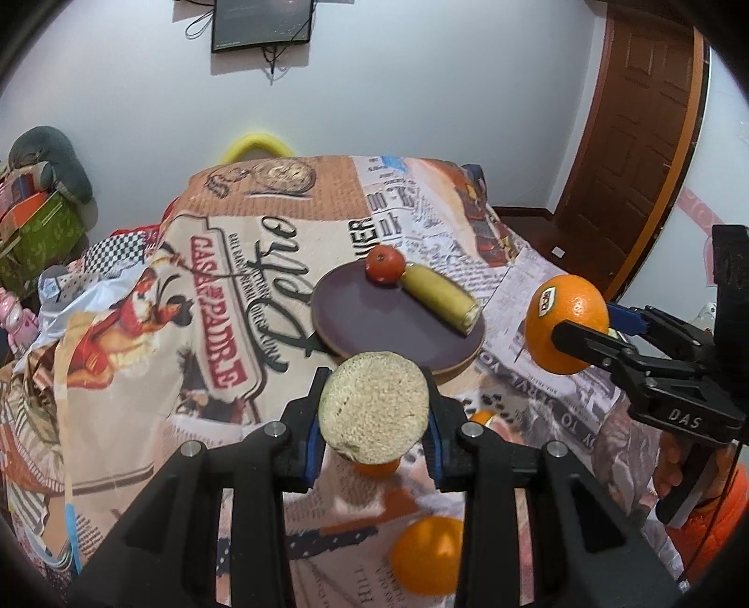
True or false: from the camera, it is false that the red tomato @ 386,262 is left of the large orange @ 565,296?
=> False
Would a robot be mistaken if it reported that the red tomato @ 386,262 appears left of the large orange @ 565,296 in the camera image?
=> No
